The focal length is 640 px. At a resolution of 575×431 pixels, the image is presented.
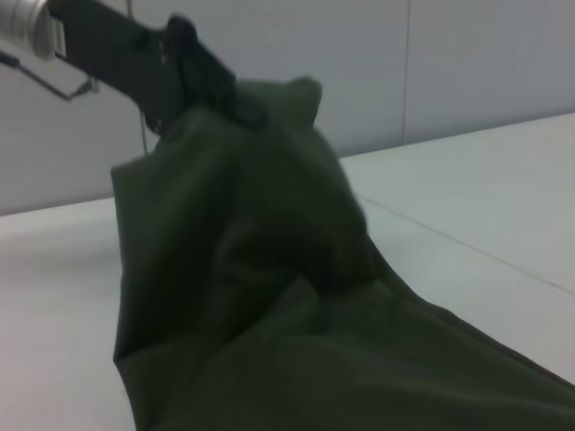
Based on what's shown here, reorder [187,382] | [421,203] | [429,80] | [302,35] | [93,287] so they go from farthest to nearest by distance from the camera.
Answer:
[429,80]
[302,35]
[421,203]
[93,287]
[187,382]

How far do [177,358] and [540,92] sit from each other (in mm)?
859

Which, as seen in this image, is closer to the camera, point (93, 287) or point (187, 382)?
point (187, 382)

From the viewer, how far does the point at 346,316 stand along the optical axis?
46.1 cm

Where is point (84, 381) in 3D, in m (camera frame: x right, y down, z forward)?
(-0.130, 0.107, 0.414)

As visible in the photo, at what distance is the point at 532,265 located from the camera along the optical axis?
54.7 cm

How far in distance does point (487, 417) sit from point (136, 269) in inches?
9.17

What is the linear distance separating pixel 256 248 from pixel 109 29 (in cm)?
18.5

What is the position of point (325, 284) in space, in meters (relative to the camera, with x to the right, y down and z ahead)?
(0.028, 0.053, 0.485)

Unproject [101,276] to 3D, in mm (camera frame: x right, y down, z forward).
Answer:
(-162, 53, 563)

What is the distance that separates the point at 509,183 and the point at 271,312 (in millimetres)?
423

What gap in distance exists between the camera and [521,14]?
38.66 inches

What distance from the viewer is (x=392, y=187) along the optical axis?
768mm

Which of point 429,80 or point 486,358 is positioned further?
point 429,80

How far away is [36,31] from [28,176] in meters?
0.312

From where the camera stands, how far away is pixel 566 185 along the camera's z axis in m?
0.743

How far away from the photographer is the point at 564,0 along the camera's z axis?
100.7 centimetres

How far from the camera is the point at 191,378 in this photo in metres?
0.396

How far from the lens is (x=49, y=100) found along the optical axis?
71.2cm

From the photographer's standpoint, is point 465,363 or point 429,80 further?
point 429,80

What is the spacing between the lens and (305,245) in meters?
0.470

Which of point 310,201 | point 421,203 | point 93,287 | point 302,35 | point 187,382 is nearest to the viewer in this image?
point 187,382

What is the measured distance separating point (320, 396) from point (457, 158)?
573mm
